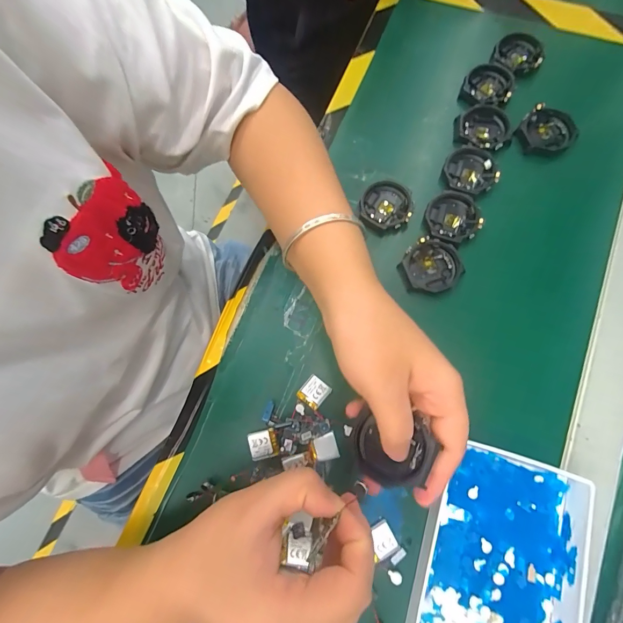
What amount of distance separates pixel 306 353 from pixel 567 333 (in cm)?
23.9

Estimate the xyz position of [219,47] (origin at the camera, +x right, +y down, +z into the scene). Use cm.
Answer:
(-6.2, -17.8, 22.7)

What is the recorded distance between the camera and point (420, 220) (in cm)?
32.3

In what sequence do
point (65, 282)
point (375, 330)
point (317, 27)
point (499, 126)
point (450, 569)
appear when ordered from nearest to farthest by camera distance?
point (375, 330) < point (65, 282) < point (450, 569) < point (499, 126) < point (317, 27)

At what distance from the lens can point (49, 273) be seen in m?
0.209

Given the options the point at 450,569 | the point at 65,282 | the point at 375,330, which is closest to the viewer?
the point at 375,330

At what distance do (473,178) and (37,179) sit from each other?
1.129ft

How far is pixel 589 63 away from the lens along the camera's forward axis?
1.211 feet

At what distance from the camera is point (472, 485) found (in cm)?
26.0

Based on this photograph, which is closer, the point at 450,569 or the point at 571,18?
the point at 450,569

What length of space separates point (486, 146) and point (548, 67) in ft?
0.506

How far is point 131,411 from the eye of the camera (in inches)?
12.98

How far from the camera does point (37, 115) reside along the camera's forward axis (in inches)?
6.86

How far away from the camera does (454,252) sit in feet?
1.006

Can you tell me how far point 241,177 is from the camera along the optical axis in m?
0.279

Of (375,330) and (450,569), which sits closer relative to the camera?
(375,330)

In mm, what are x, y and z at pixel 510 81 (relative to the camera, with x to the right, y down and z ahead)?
(205, -237, 347)

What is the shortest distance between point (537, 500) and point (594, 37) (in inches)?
18.87

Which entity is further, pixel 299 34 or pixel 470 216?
pixel 299 34

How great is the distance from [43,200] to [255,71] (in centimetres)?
17.8

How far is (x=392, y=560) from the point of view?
25.3cm

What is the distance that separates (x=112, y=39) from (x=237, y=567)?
0.278m

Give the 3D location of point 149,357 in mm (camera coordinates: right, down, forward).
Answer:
(-156, 45, 325)
